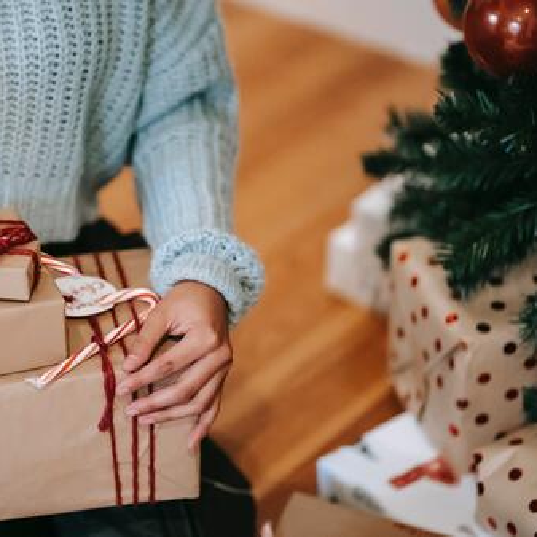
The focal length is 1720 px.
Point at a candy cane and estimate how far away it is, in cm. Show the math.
Position in the image: (109, 337)
Edges: (35, 388), (152, 290)
Size in the image = sqrt((152 - 35)**2 + (388 - 290)**2) = 153 px
Actual size ~ 12.7 cm
Distance from the camera = focal length * actual size / size in the image = 1720 * 12.7 / 153 = 142.8 cm
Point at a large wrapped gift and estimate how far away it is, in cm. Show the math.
Position in the image: (466, 351)
Edges: (416, 239), (502, 434)
Size in the image = sqrt((502 - 416)**2 + (434 - 239)**2) = 213 px
Actual size ~ 23.2 cm
Distance from the camera = focal length * actual size / size in the image = 1720 * 23.2 / 213 = 187.3 cm
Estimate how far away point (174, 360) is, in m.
1.455
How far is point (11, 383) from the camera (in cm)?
141.9
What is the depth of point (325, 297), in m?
2.349
